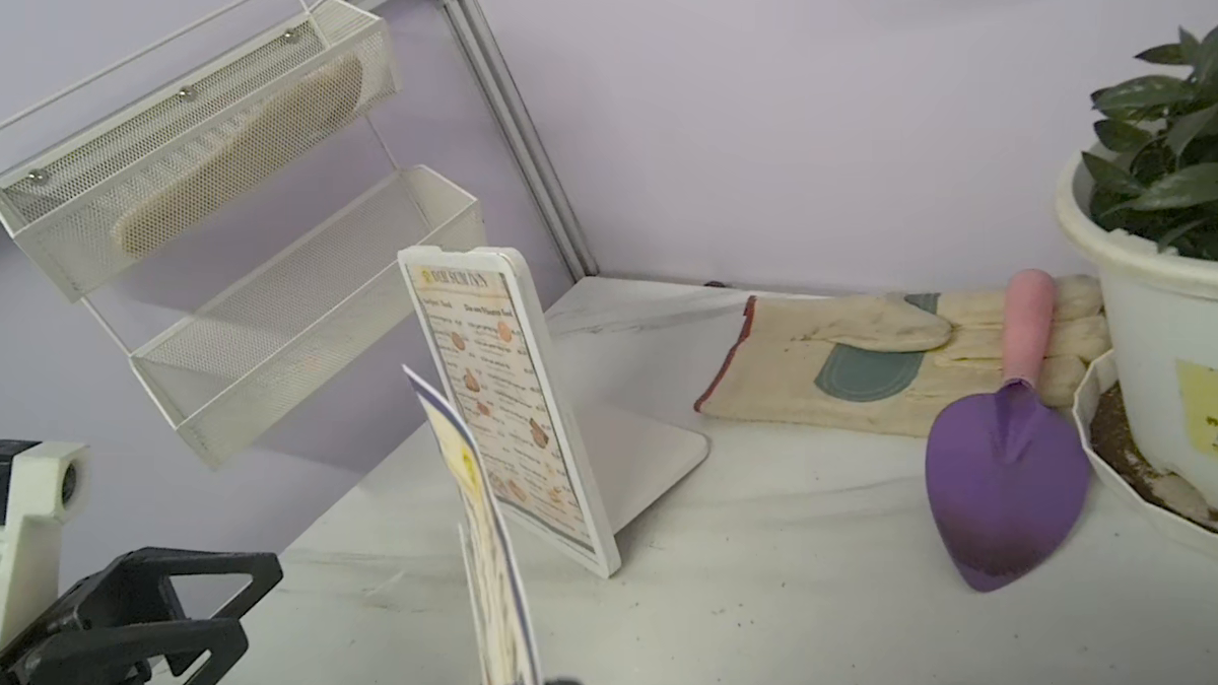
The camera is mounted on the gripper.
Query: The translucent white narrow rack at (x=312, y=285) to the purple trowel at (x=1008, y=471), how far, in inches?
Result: about 23.6 inches
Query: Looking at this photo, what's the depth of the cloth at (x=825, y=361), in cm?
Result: about 51.2 centimetres
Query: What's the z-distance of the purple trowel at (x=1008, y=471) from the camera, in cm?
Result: about 35.2 centimetres
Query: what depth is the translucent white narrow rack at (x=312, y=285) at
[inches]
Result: about 27.7 inches
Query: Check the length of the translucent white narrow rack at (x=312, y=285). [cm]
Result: about 34.6 centimetres
